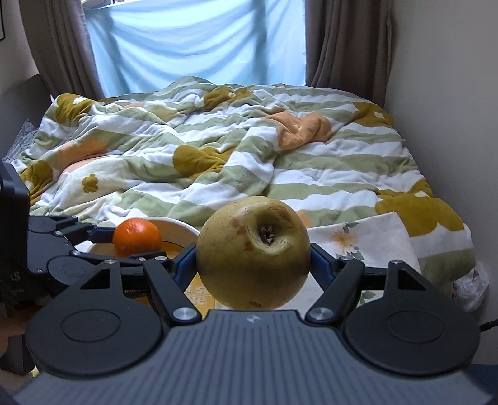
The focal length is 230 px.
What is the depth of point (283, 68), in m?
1.219
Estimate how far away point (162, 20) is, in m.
0.983
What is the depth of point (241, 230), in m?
0.104
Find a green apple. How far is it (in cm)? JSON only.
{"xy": [253, 258], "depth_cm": 10.0}
